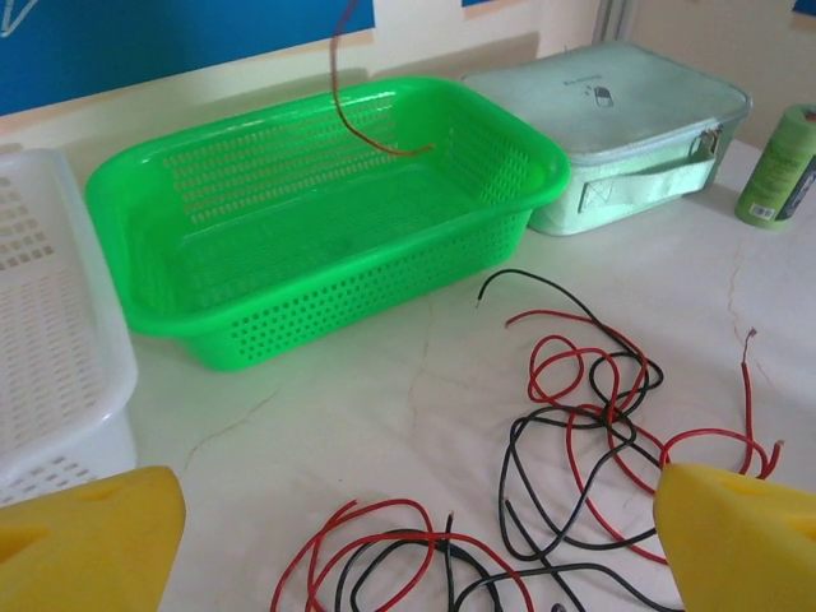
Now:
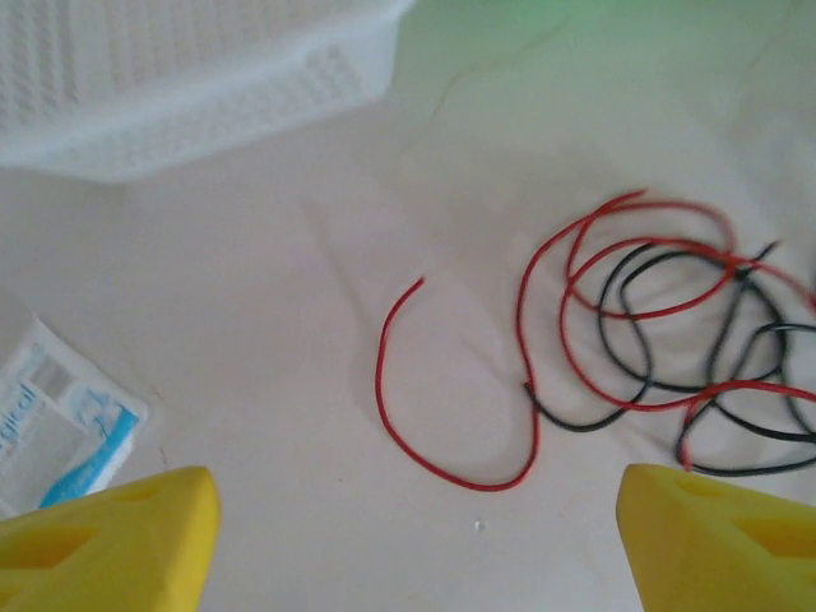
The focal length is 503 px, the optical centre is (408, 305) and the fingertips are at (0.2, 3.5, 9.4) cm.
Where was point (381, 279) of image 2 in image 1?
out of view
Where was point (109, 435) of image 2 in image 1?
out of view
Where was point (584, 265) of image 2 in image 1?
[318, 578]
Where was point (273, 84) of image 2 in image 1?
out of view
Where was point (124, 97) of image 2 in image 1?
out of view
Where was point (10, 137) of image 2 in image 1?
out of view
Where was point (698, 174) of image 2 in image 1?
[393, 475]
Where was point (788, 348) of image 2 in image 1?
[499, 600]
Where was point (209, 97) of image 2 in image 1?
out of view
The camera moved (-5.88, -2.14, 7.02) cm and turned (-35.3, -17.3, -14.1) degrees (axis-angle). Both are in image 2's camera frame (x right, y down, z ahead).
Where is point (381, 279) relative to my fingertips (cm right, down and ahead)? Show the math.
In image 1: out of view, so can't triangulate
Depth: about 28.0 cm
Right of the camera = (x - centre x) * depth / focal length = (381 - 408) * 28.0 / 503 = -1.5 cm
Down from the camera = (y - centre y) * depth / focal length = (279 - 305) * 28.0 / 503 = -1.4 cm
From the fingertips = (right, down, depth) - fingertips = (-1.5, -1.4, 28.0) - (0.2, 3.5, 9.4) = (-1.7, -4.9, 18.6) cm
If I closed now, would that point be between the fingertips? no
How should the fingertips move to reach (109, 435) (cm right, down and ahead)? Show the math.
In image 1: out of view, so can't triangulate
Depth: about 28.4 cm
Right of the camera: about -17.1 cm
Down from the camera: about 7.4 cm
From the fingertips = (right, down, depth) - fingertips = (-17.1, 7.4, 28.4) - (0.2, 3.5, 9.4) = (-17.3, 3.9, 19.0) cm
If I closed now, would that point be between the fingertips? no
